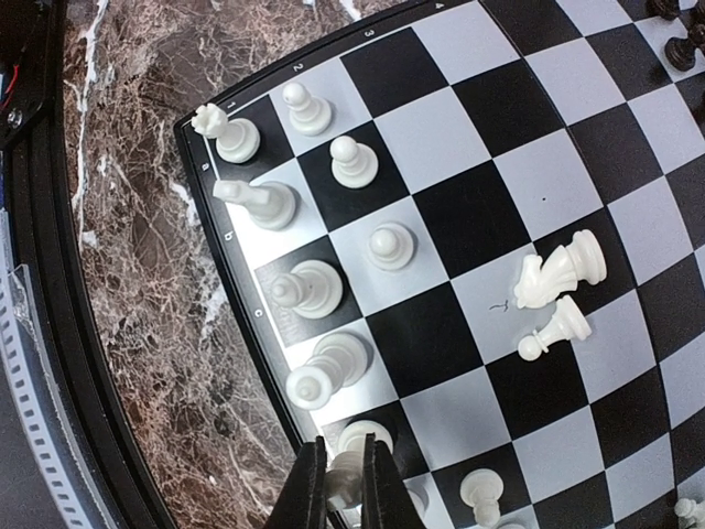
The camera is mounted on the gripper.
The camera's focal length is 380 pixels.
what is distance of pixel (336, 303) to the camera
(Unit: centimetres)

approximately 12.6 centimetres

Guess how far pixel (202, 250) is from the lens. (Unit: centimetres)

approximately 16.2 centimetres

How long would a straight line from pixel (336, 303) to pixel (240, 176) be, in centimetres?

approximately 6.1 centimetres

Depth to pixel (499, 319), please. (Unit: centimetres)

approximately 11.8 centimetres

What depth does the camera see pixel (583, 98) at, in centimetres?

approximately 11.2 centimetres

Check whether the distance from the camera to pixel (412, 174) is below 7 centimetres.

no

